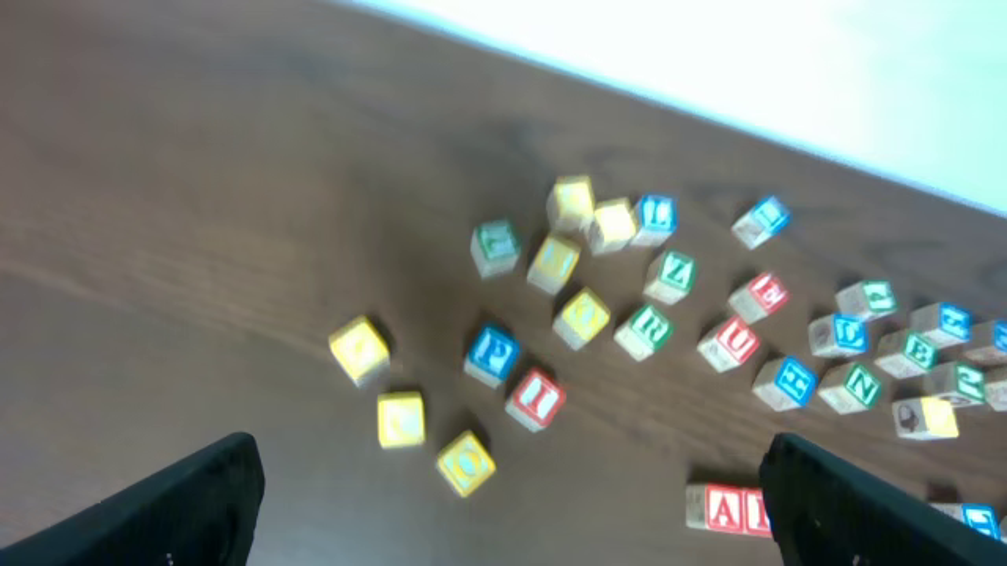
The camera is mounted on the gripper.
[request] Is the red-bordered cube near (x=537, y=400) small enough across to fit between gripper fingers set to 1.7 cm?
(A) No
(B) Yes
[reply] (A)
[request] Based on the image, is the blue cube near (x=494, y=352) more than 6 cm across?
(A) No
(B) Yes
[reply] (A)
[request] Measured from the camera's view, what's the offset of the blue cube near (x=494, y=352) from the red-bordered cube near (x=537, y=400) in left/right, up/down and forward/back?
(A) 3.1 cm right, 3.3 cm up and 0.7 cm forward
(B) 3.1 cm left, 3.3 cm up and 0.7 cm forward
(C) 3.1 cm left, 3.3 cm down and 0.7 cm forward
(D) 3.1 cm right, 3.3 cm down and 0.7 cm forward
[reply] (B)
